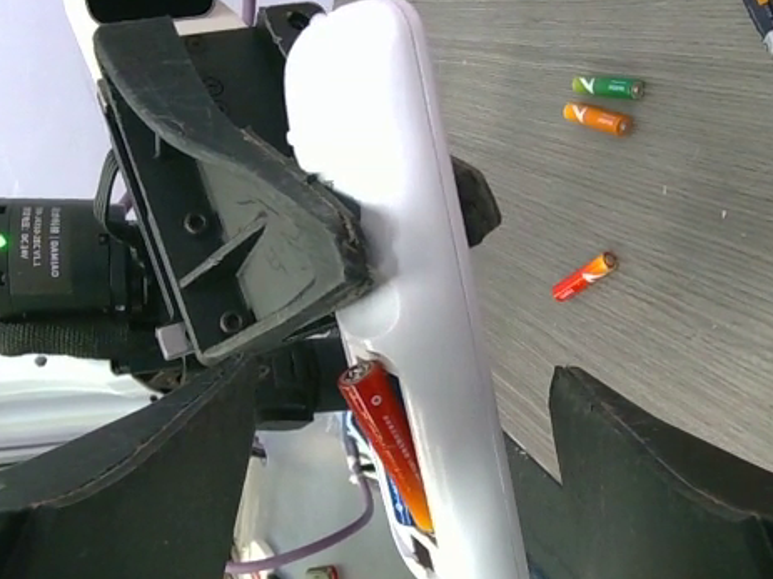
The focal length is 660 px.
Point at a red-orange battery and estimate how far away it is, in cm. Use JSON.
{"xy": [366, 387], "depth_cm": 14.1}
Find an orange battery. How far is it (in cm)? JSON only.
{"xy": [596, 117], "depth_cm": 33.4}
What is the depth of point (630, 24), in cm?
32.9
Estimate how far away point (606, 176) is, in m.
0.34
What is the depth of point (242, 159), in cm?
14.7
